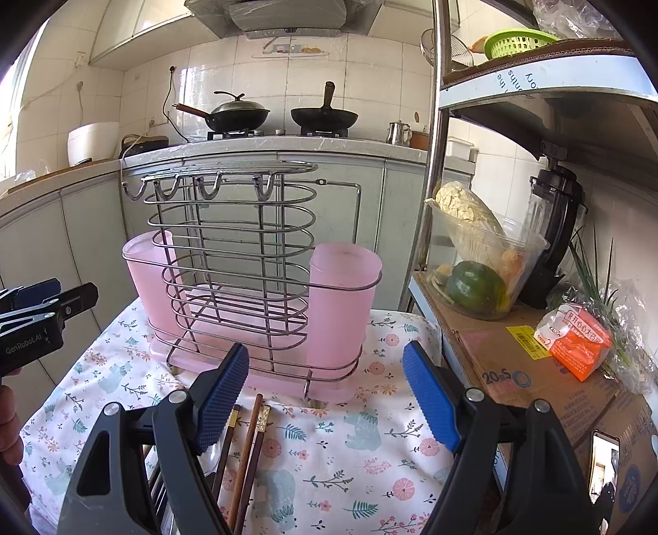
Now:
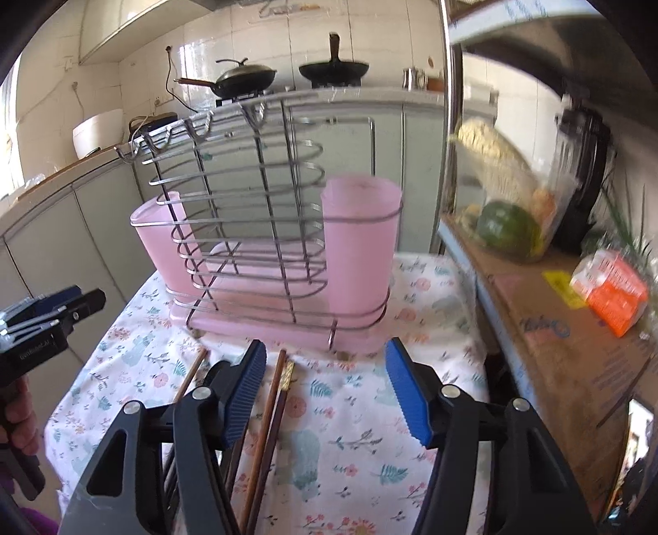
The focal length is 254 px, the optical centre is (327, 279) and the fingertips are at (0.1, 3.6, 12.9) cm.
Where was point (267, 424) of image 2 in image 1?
[245, 462]
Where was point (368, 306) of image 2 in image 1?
[342, 361]
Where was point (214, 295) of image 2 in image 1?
[196, 337]
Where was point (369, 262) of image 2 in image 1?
[348, 324]
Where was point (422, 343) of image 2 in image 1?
[390, 394]
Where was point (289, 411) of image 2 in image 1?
[265, 451]
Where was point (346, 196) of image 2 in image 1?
[331, 262]
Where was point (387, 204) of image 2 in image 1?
[368, 275]
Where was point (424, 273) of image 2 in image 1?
[393, 329]
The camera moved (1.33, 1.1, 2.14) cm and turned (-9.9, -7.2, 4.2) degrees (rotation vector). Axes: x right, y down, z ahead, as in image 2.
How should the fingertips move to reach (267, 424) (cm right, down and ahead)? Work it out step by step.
Same point in image 1: (245, 462)
Lens distortion: too large to triangulate
Depth ≈ 19.1 cm
Right of the camera ≈ -5.2 cm
Down from the camera ≈ 12.6 cm
Offset = (right, down, depth) − fingertips = (-5.2, 12.6, 19.1) − (0.1, 3.6, 12.9) = (-5.3, 9.0, 6.2) cm
Between the fingers? no
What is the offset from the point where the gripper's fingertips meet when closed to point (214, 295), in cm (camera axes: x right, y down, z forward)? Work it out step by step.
Same point in image 1: (196, 337)
Lens distortion: too large to triangulate
Depth ≈ 29.1 cm
Right of the camera ≈ -13.9 cm
Down from the camera ≈ 1.9 cm
Offset = (right, down, depth) − fingertips = (-13.9, 1.9, 29.1) − (0.1, 3.6, 12.9) = (-14.0, -1.7, 16.2) cm
Between the fingers? no
